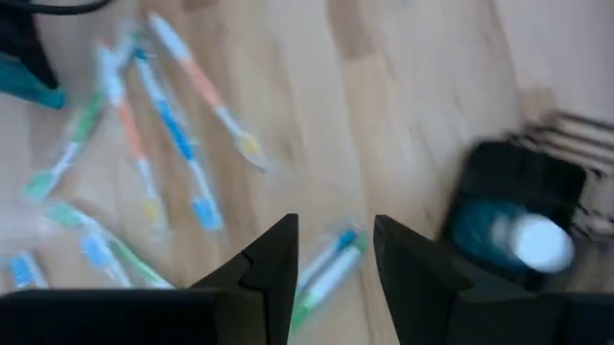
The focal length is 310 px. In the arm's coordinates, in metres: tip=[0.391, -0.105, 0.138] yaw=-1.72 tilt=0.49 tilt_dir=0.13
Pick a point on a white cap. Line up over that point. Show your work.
White cap: pixel (540, 243)
Spot straight below the gripper: (347, 215)
Error right in the picture ≈ 0.088 m
Error up in the picture ≈ -0.010 m
Picture right, in the arm's axes = (cos(yaw), sin(yaw)) = (cos(-1.72), sin(-1.72)) = (-0.149, -0.989)
Picture up, in the arm's axes = (-sin(yaw), cos(yaw)) = (0.989, -0.149)
Move = error right × picture right + error up × picture up = 0.088 × (-0.149, -0.989) + (-0.010) × (0.989, -0.149) = (-0.023, -0.086) m
Target = tip + move = (0.391, -0.105) + (-0.023, -0.086) = (0.368, -0.191) m
Length of the move = √((-0.023)² + (-0.086)²) = 0.089 m
Already lined up (within 0.02 m)? 0.089 ≥ 0.02, so no
